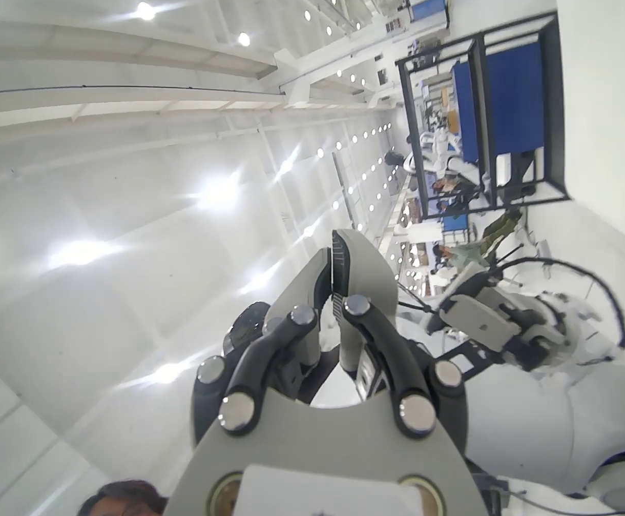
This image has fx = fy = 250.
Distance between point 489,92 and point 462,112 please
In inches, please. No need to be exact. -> ~22 inches
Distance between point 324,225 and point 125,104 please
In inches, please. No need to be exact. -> ~206 inches
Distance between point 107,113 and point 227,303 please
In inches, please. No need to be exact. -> ~157 inches
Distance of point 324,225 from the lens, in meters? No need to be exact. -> ~7.35 meters
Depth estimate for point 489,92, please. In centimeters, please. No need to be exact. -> ~97 centimeters
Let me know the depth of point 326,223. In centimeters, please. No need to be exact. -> ~740 centimeters
